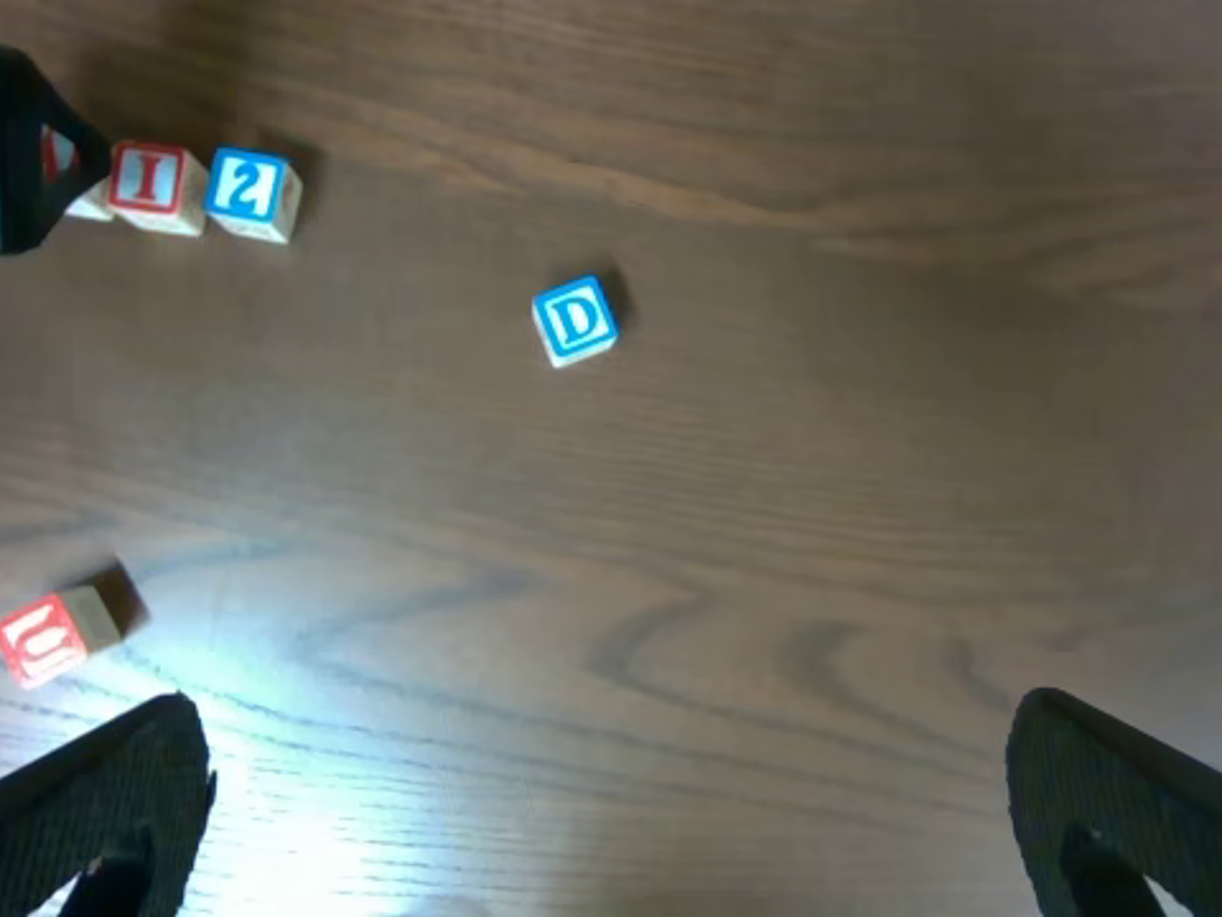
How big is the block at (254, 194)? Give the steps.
Actual span: about 3.6 cm
Opposite edges: (246, 236), (262, 154)
Span in pixels = sqrt((262 - 246)^2 + (236 - 154)^2) = 84 px
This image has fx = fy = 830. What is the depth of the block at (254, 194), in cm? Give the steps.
Depth = focal length * actual span / span in pixels = 830 * 3.6 / 84 = 35.6 cm
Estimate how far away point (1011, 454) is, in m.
0.410
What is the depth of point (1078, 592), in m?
0.410
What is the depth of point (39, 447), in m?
0.371
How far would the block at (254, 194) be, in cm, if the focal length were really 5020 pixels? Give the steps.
Depth = focal length * actual span / span in pixels = 5020 * 3.6 / 84 = 215.1 cm
